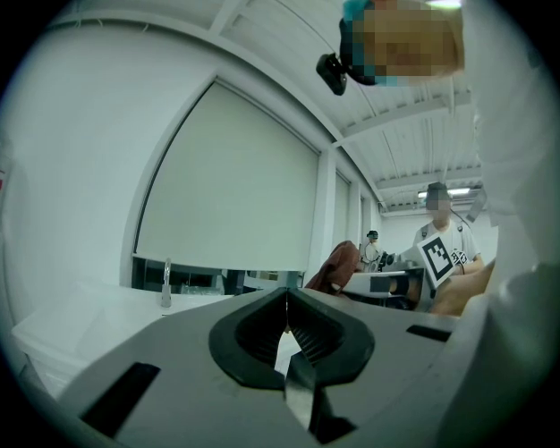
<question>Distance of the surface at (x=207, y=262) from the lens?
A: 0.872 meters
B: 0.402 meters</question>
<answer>A</answer>
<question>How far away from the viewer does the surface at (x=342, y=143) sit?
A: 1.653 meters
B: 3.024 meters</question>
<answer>A</answer>
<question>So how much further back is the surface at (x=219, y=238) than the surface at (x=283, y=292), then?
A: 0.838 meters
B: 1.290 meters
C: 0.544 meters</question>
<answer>A</answer>
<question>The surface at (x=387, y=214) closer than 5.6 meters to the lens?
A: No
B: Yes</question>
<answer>B</answer>
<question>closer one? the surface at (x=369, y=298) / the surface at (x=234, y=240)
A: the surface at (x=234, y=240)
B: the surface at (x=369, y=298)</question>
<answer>B</answer>
